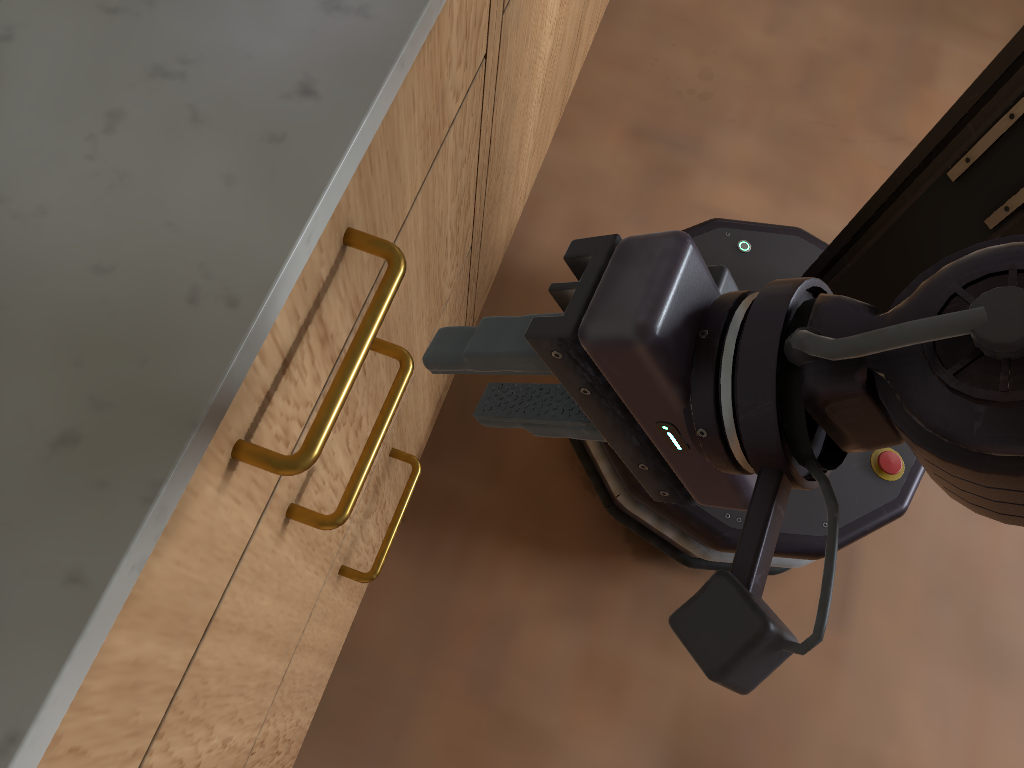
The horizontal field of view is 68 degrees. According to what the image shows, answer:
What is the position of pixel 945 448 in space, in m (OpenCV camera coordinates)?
(0.110, 0.016, 0.192)

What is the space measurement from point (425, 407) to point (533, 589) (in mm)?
371

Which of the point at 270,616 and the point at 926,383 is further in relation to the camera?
the point at 270,616

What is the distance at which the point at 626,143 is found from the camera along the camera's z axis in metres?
1.521

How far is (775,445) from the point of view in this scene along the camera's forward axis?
22.6 cm

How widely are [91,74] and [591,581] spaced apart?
1.006 m

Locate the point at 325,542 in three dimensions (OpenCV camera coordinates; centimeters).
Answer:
(-17.0, 14.5, 68.7)

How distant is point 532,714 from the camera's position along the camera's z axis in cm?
111.3

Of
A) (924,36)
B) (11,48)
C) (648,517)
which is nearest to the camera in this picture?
(11,48)

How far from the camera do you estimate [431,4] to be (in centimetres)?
40.0

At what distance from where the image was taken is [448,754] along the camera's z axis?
108.4 centimetres

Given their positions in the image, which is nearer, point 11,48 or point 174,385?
point 174,385

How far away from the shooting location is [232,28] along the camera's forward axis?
379 millimetres

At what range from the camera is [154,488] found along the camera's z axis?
0.292 metres

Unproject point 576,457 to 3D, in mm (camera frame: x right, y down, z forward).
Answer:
(108, 124, 1266)

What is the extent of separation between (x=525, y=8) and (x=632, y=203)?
776mm

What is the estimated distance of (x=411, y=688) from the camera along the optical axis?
1.111 metres

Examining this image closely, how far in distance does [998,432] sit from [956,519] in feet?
4.259

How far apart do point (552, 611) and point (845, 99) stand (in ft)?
4.099

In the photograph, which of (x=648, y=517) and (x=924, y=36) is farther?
(x=924, y=36)

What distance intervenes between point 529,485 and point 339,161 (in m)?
0.933

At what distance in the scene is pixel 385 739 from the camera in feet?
3.554

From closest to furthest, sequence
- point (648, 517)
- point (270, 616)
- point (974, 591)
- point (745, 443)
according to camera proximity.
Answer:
1. point (745, 443)
2. point (270, 616)
3. point (648, 517)
4. point (974, 591)
